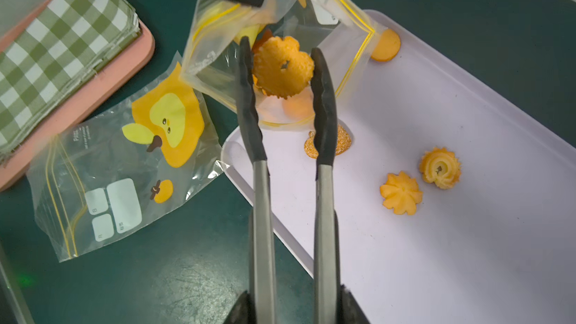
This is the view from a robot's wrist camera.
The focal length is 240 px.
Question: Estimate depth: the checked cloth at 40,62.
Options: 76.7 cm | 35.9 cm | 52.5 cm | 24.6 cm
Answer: 35.9 cm

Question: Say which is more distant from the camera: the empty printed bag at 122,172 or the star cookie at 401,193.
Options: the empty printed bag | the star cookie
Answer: the empty printed bag

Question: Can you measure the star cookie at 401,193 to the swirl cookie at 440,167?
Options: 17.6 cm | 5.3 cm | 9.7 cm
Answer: 5.3 cm

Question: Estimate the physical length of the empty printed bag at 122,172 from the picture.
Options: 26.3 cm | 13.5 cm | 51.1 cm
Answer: 26.3 cm

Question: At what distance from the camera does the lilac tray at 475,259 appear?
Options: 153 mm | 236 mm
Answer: 236 mm

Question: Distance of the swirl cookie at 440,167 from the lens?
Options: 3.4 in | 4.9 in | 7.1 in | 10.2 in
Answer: 10.2 in

